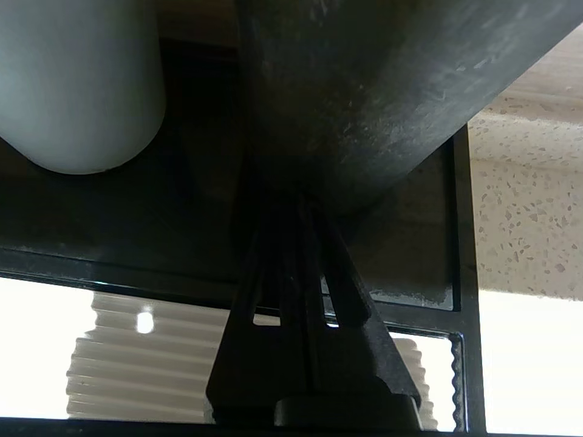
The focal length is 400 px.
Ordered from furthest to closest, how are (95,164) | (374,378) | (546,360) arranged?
(546,360) > (95,164) > (374,378)

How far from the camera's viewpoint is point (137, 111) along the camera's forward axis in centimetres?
12.9

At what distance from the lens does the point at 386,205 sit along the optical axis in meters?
0.161

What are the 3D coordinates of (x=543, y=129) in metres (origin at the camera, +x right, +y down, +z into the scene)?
(0.135, -0.048, 0.225)

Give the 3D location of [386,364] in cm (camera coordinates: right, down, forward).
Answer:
(1.8, 2.8, 7.7)

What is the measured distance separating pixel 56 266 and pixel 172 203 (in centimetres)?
4.5

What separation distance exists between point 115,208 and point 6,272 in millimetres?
41

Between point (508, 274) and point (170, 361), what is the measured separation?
19.0 centimetres

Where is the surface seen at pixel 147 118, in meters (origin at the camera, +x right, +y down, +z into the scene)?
(-0.052, -0.036, 0.138)

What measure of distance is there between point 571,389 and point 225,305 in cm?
19.2

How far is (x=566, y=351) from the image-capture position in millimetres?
218

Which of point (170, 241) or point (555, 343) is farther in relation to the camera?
point (555, 343)

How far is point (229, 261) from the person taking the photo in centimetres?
14.1

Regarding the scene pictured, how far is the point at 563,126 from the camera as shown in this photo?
0.222m

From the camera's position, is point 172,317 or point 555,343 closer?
point 172,317

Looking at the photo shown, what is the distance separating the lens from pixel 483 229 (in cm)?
23.4

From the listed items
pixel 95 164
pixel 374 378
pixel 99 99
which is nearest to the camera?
pixel 374 378

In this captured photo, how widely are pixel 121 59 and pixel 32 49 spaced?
0.080 ft

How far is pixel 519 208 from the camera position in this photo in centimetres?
24.2

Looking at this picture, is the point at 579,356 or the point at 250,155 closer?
the point at 250,155

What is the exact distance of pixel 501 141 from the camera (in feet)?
0.766

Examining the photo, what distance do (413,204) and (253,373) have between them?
111mm

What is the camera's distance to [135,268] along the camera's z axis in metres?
0.133
